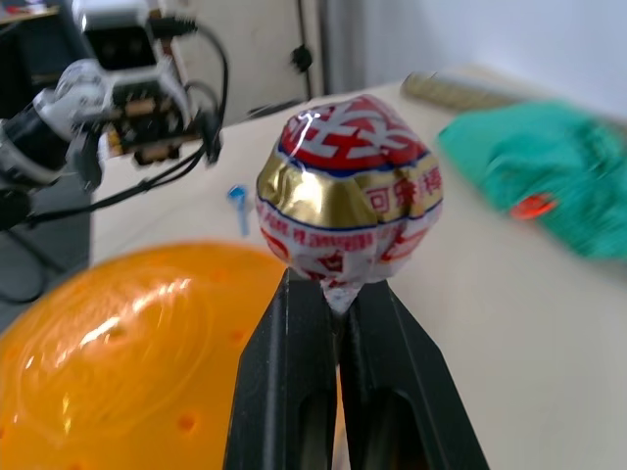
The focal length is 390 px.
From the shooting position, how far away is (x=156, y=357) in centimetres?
12.6

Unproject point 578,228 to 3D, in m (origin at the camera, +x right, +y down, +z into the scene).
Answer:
(0.289, -0.002, 0.399)

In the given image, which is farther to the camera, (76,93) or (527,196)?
(527,196)

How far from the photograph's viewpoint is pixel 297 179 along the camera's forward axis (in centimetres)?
6.2

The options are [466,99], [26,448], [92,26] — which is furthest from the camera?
[466,99]

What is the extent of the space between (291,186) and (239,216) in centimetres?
43.0

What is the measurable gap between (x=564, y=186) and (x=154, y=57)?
0.427 meters

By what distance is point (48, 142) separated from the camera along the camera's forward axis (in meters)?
0.344

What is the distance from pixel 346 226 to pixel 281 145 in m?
0.019

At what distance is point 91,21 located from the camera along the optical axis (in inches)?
9.80

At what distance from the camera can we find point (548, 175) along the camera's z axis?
421mm

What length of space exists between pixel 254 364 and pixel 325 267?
0.019 meters

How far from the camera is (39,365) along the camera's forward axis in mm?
134

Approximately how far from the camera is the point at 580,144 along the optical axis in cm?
43.7

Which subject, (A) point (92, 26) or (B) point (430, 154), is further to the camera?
(A) point (92, 26)

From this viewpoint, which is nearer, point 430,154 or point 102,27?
point 430,154

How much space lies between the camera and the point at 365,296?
0.234ft

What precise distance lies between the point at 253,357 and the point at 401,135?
4.4 cm

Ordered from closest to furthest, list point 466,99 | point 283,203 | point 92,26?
point 283,203 < point 92,26 < point 466,99

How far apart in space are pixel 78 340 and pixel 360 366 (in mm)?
122

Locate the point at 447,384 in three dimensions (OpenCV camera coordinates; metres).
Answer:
(0.023, 0.025, 0.060)

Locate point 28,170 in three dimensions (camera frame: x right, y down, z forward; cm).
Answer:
(-25.8, -5.6, 35.5)

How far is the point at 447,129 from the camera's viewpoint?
1.834 feet
